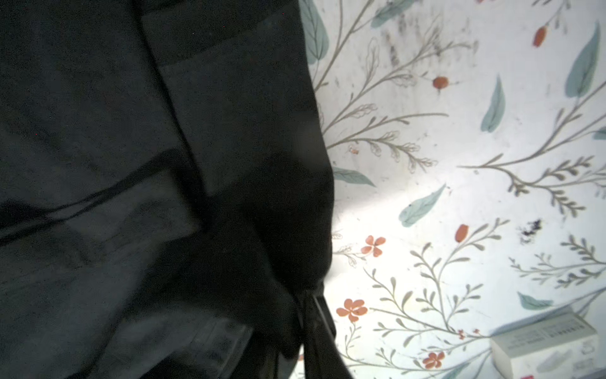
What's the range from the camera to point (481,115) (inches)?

4.4 inches

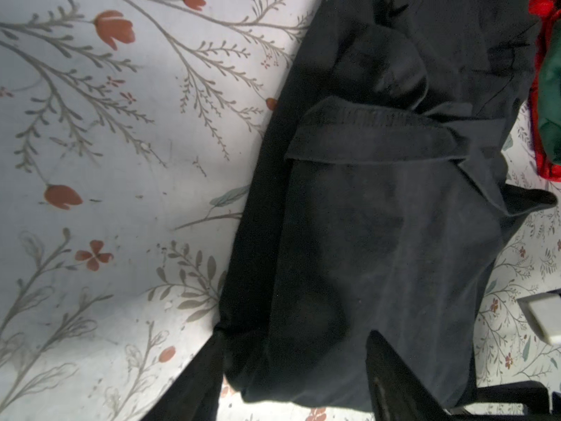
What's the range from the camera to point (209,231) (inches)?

5.1 inches

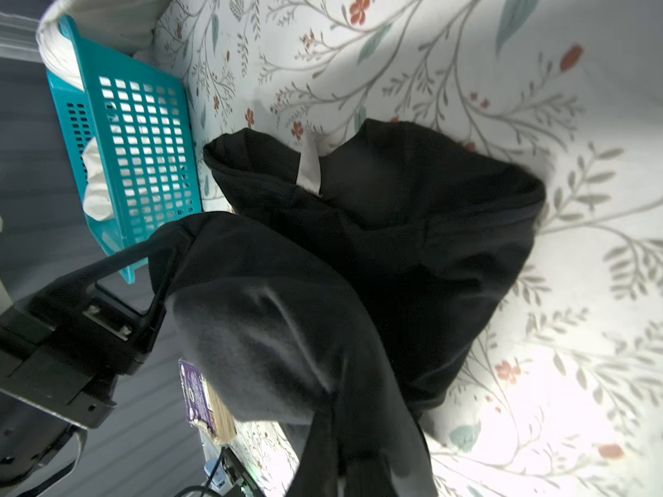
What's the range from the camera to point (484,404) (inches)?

6.5 inches

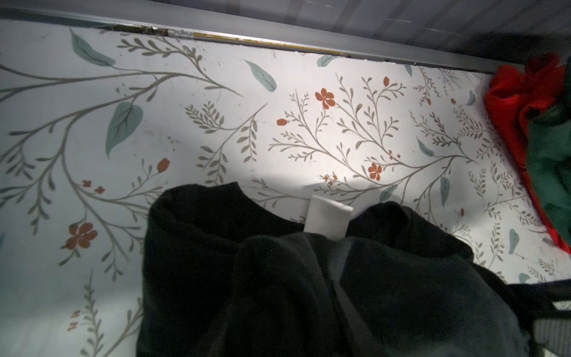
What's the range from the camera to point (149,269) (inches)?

4.1 inches

